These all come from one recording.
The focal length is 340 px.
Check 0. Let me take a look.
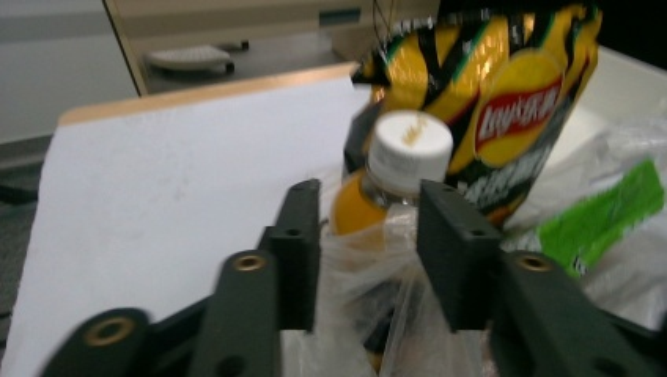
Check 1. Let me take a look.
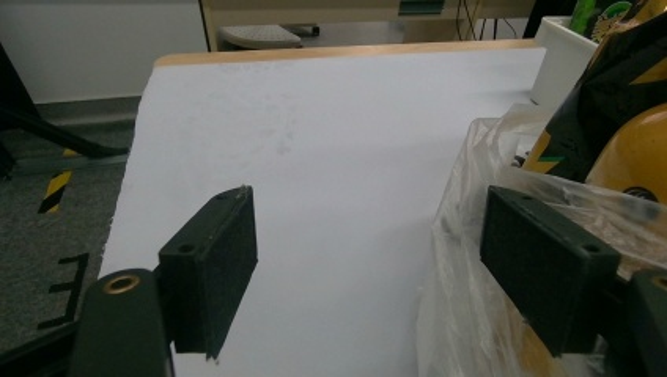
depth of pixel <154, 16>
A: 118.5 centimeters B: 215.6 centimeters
A
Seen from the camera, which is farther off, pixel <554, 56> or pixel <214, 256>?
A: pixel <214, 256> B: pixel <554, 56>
B
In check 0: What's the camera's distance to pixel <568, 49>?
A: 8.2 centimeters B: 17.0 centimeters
B
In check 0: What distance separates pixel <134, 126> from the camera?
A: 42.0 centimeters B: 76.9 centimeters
A
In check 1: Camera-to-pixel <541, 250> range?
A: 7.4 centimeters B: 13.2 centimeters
A
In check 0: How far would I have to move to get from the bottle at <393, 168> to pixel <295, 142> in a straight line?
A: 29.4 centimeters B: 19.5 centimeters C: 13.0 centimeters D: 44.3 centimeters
A
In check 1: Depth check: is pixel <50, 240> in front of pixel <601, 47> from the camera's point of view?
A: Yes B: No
B
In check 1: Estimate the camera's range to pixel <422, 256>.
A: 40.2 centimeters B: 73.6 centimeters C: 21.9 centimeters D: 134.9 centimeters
C
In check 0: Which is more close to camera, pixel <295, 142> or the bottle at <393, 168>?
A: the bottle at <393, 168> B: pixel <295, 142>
A
